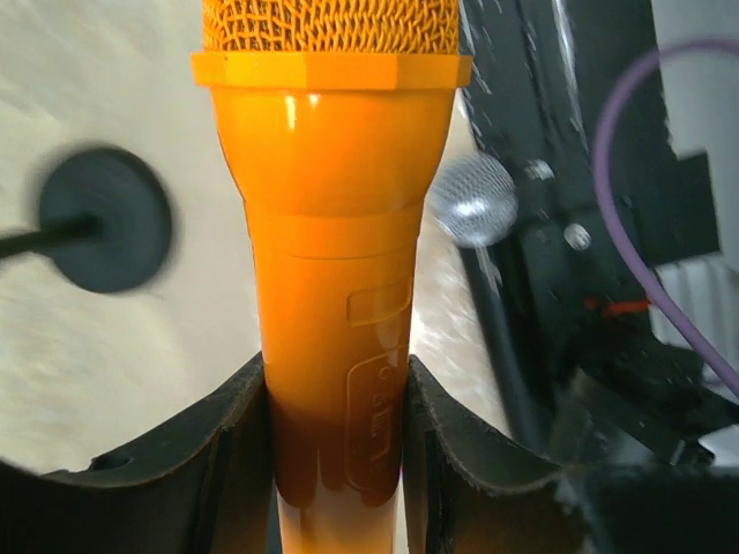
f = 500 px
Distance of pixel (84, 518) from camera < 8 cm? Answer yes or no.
yes
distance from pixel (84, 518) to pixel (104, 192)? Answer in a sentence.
Measured point to point, pixel (84, 518) and pixel (104, 192) are 348 mm apart.
